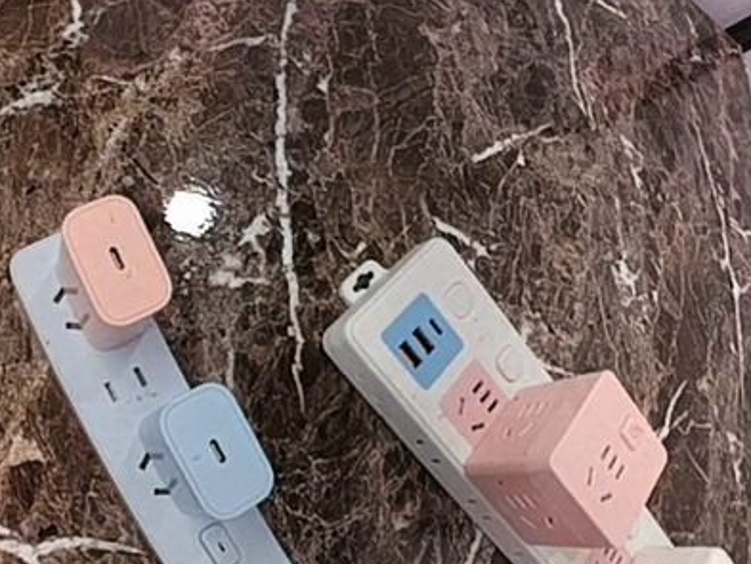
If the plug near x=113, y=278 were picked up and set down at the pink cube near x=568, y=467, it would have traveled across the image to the right.
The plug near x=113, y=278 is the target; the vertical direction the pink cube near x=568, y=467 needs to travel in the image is up.
